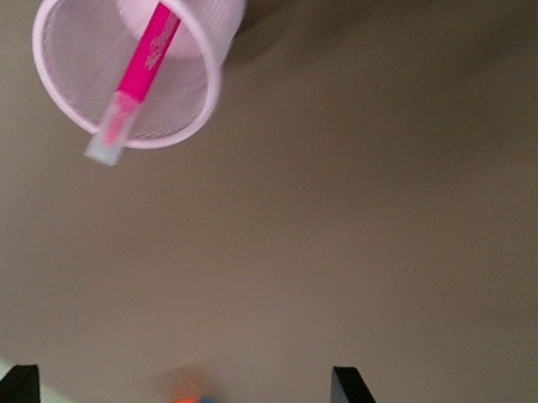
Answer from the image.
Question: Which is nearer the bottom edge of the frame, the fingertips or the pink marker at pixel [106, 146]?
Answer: the fingertips

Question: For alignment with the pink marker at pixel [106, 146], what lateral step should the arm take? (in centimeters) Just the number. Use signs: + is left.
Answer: 4.6

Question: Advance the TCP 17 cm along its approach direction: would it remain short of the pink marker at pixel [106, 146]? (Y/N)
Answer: N

